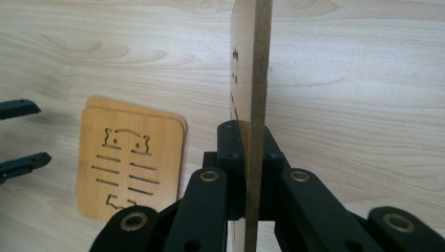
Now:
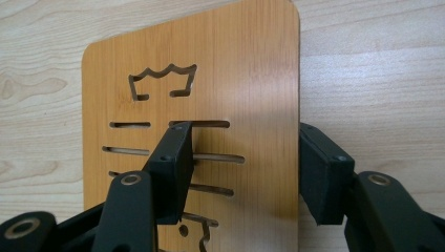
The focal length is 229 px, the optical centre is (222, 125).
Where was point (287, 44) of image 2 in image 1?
out of view
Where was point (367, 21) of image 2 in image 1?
out of view
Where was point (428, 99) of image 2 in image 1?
out of view
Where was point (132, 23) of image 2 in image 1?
out of view
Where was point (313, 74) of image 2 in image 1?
out of view
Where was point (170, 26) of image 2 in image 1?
out of view
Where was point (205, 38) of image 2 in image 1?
out of view
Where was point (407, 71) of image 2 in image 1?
out of view
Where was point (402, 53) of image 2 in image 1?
out of view
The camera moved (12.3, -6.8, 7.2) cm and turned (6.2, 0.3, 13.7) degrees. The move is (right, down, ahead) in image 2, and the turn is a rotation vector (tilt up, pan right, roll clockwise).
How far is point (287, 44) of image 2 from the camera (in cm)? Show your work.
In image 1: out of view, so can't triangulate
Depth ≈ 8.7 cm
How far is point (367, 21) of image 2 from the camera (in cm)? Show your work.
In image 1: out of view, so can't triangulate
Depth ≈ 11.1 cm
